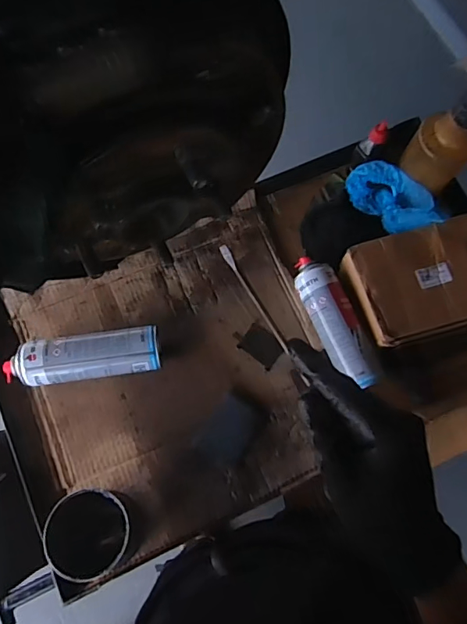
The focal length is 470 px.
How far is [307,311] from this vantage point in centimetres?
74.1

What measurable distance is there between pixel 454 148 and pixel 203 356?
468 millimetres

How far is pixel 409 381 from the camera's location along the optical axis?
72.6 cm

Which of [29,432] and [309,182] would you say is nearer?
[29,432]

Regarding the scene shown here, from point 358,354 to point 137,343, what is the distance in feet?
1.05

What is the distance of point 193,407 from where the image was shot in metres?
0.72

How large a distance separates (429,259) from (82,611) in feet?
4.41

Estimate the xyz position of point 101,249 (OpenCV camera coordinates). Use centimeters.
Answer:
(-10.4, -5.0, 37.6)

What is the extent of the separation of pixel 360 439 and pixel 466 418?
473mm

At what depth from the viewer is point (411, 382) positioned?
0.72 metres

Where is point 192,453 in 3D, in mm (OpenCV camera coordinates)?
(-61, 210, 702)

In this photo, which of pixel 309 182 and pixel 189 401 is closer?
pixel 189 401

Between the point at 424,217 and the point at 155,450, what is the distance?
21.20 inches

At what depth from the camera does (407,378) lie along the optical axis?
0.72 meters

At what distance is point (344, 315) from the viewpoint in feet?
2.33

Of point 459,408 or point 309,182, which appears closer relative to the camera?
point 459,408

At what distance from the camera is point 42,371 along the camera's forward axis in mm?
667

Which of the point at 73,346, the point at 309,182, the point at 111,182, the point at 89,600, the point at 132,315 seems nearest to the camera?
the point at 111,182

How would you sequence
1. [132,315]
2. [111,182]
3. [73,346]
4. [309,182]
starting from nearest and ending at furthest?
[111,182], [73,346], [132,315], [309,182]

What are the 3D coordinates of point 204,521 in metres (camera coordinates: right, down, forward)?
(-0.041, 0.293, 0.666)

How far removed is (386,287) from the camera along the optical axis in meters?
0.71

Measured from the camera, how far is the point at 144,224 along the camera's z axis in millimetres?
383

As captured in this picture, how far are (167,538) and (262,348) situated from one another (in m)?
0.30
